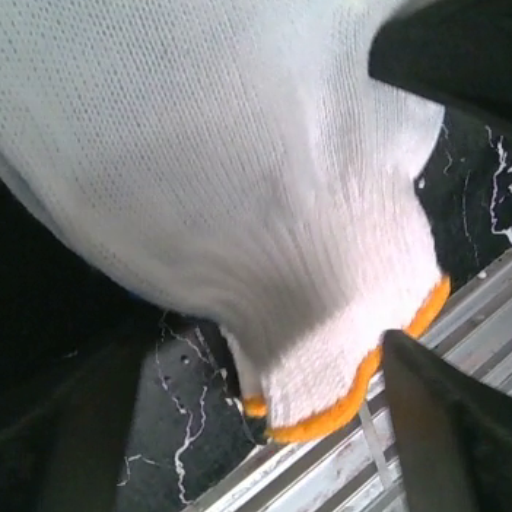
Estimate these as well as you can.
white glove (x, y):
(245, 177)
